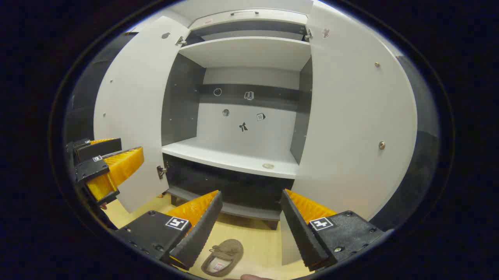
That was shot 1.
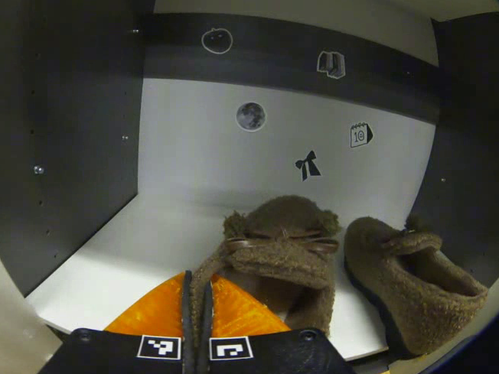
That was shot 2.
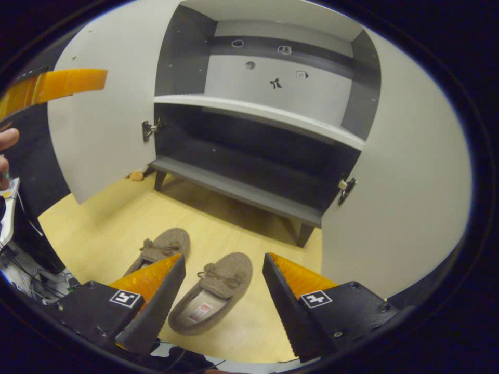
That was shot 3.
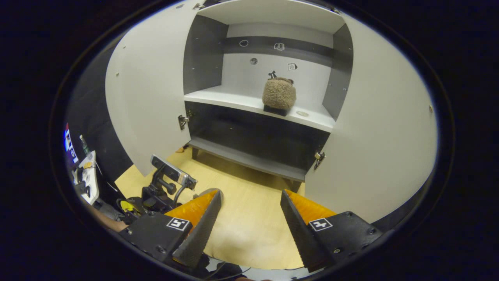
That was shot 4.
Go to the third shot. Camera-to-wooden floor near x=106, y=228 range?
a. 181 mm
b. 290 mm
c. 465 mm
b.

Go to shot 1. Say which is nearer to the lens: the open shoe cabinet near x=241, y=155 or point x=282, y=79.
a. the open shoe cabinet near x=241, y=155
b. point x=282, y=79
a.

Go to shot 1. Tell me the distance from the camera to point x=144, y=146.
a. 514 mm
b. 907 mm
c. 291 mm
c.

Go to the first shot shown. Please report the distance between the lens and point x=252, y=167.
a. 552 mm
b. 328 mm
b.

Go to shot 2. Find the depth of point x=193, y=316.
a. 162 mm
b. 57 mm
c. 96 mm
c.

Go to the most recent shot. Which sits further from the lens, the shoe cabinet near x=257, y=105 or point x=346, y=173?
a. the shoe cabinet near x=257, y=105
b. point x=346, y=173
a.

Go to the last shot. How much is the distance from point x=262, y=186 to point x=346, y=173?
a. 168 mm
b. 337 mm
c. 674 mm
b.

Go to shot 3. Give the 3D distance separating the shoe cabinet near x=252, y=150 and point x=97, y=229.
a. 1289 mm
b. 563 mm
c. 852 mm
b.

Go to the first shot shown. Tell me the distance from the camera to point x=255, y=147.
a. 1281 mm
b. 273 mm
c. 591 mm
c.

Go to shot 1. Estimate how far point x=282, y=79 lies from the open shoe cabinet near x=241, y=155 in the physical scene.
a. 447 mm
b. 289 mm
a.

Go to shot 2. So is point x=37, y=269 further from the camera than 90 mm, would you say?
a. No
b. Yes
b.

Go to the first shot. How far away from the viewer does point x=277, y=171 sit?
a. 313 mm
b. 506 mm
a.

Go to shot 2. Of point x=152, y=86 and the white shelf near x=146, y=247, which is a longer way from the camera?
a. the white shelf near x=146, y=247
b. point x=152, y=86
b.

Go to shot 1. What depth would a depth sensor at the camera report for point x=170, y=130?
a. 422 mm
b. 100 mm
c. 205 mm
a.

